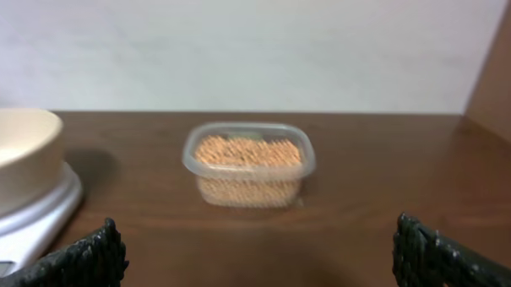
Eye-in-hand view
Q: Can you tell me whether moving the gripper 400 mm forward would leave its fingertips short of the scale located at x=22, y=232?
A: No.
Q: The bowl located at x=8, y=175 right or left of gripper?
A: Left.
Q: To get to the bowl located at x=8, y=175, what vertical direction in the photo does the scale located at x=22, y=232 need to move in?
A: Up.
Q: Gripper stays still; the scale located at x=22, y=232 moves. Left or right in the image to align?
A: Right.
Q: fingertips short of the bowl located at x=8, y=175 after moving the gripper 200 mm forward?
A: No.
